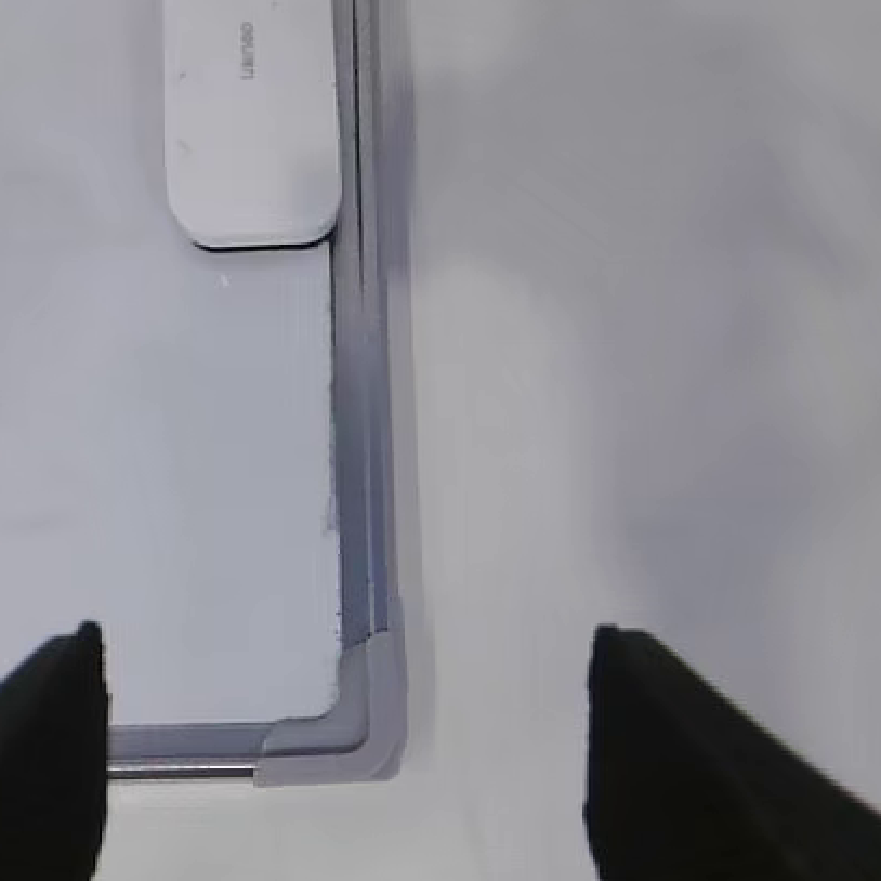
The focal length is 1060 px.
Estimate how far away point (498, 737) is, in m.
0.365
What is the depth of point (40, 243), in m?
0.398
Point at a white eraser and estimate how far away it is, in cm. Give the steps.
Location: (254, 182)
Edges: (165, 124), (338, 124)
Size in pixels = 338 - 165 = 173 px
Physical size ≈ 6.2 cm
Distance from the camera = focal length * physical size / size in pixels = 1060 * 6.2 / 173 = 38.0 cm
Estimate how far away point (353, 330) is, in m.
0.390
